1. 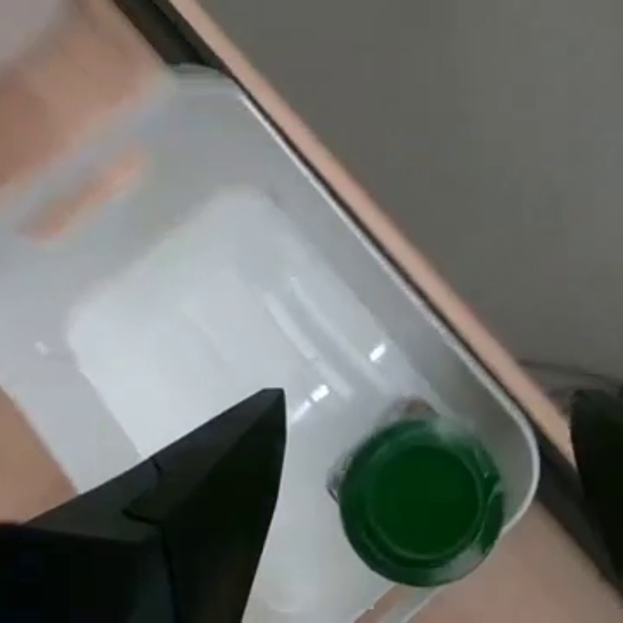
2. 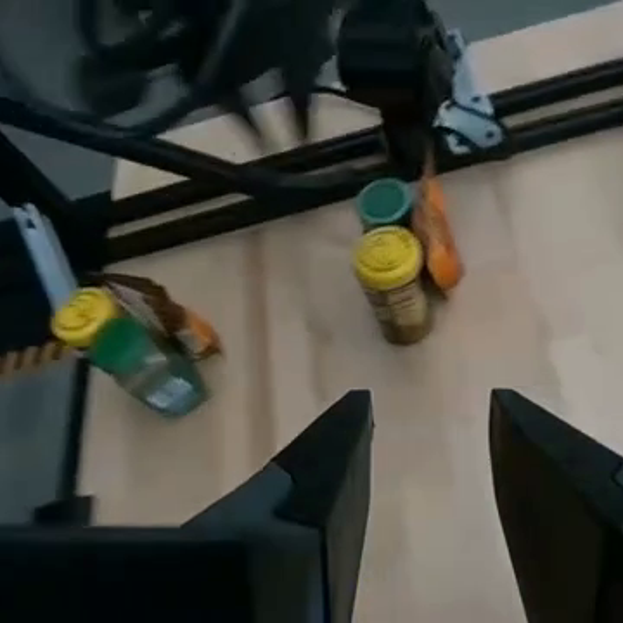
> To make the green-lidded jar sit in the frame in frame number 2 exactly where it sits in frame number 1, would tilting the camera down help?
No
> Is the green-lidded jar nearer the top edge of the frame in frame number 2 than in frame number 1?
Yes
